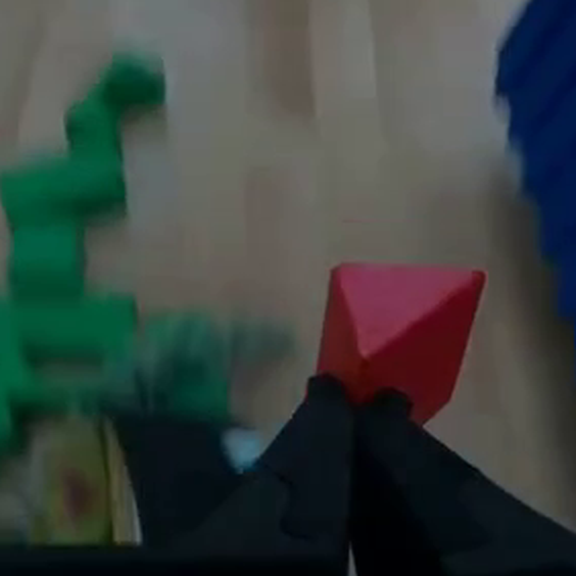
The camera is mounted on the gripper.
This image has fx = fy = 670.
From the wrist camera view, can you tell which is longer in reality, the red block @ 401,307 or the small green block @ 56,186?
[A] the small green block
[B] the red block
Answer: A
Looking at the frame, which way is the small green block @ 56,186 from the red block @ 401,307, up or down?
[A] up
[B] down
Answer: A
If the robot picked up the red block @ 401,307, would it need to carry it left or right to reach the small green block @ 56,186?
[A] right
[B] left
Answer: B
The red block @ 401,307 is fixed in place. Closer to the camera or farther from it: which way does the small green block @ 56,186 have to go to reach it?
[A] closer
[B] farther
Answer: A
